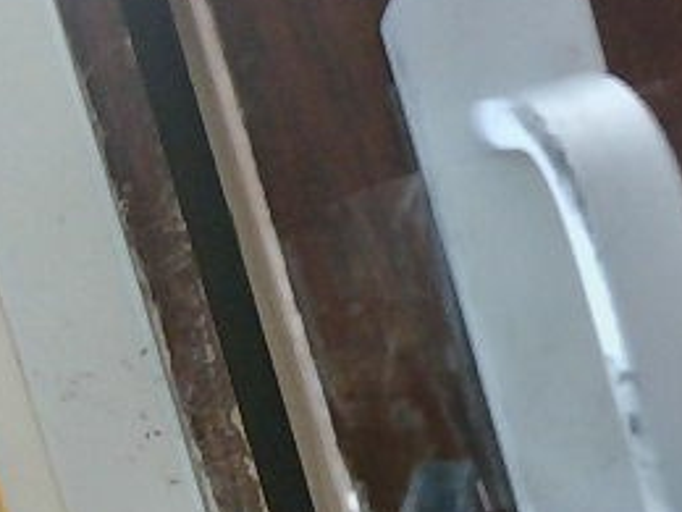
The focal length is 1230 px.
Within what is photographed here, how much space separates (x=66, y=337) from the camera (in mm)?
273

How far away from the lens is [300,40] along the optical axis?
0.533ft

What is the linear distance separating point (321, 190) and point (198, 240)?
108mm

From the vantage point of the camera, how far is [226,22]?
6.35 inches

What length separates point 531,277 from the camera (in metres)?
0.16

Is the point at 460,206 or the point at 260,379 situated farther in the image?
the point at 260,379

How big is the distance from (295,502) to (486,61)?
14.1 cm

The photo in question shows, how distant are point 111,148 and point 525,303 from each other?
0.426 feet

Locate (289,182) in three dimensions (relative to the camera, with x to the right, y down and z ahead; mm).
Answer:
(-6, -10, 164)

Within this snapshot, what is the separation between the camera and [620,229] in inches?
5.34

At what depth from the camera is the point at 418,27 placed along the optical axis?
0.16m

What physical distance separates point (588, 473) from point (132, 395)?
0.14m

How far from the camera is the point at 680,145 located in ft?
0.56

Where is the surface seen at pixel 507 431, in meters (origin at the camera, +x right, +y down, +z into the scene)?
(0.022, 0.024, 0.165)

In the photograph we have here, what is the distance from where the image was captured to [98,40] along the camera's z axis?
265 mm

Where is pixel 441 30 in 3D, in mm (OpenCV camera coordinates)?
(13, -30, 162)

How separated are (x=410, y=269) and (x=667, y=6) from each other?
0.171ft

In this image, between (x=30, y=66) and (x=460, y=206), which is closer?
(x=460, y=206)

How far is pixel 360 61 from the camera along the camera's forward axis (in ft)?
0.54

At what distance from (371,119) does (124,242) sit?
120 mm

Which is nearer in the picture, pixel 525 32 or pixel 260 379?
pixel 525 32
